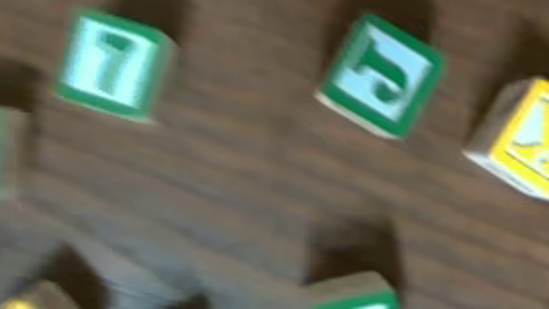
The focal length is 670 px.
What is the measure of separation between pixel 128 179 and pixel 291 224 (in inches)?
2.47

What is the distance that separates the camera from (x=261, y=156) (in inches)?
9.64

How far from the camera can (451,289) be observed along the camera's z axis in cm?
24.7

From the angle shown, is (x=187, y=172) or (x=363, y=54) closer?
(x=363, y=54)

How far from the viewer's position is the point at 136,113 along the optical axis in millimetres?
215

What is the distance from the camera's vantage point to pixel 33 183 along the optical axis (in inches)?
9.64

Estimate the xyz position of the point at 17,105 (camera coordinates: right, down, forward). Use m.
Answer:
(-0.095, -0.018, 0.244)

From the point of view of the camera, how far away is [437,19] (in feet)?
0.799

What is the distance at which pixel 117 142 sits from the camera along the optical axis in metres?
0.245

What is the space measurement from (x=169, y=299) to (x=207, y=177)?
4.9 cm

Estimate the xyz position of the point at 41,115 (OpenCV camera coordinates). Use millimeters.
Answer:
(-86, -14, 244)

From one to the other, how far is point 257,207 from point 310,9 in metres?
0.074

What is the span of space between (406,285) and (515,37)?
0.321 ft

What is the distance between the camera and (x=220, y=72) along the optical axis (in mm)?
244

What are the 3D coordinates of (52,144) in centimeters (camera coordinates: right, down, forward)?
(-8.3, -0.4, 24.4)

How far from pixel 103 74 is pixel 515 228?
15.6 centimetres

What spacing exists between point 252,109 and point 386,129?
0.053 meters

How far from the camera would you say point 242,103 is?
0.802ft

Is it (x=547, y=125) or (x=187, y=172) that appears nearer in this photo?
(x=547, y=125)

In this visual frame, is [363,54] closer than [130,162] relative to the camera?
Yes

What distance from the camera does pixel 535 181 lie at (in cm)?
21.6
